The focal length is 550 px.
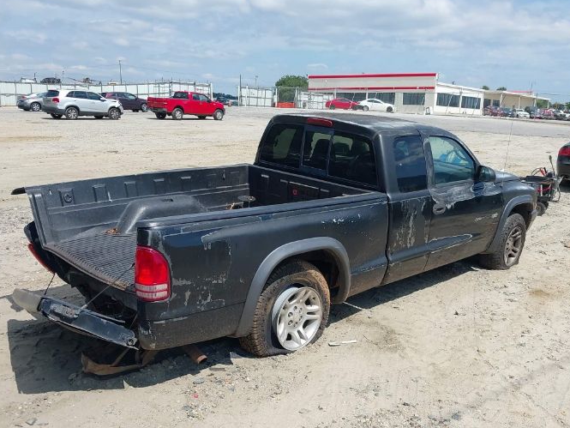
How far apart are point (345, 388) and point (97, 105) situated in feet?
97.5

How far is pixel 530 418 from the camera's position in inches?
144

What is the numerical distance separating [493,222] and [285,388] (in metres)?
3.42

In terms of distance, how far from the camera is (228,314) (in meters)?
3.89

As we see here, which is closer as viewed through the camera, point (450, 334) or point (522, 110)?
point (450, 334)

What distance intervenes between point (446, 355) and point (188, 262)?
2369 millimetres

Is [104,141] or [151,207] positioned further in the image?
[104,141]

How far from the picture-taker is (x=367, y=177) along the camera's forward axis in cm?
501

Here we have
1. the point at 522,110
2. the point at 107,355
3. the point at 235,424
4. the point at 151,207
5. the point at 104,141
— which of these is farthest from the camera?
the point at 522,110

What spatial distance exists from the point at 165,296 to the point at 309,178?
90.6 inches

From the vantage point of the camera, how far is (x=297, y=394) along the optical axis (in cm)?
391

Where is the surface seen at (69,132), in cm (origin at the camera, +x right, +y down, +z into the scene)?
(-842, -318, 2228)

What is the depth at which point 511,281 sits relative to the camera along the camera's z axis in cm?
639

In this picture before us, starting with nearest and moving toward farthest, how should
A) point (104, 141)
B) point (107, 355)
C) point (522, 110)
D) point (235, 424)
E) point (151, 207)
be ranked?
1. point (235, 424)
2. point (107, 355)
3. point (151, 207)
4. point (104, 141)
5. point (522, 110)

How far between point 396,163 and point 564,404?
7.87 feet

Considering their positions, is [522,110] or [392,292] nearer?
[392,292]

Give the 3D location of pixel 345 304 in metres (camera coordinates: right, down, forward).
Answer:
(0.62, 0.92, 5.58)

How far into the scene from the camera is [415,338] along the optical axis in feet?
15.9

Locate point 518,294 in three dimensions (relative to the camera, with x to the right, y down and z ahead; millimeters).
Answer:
(2583, 891, 5972)

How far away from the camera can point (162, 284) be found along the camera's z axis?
11.5ft

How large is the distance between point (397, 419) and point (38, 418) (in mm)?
2333

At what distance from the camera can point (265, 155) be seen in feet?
20.0

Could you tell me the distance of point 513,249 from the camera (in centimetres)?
685
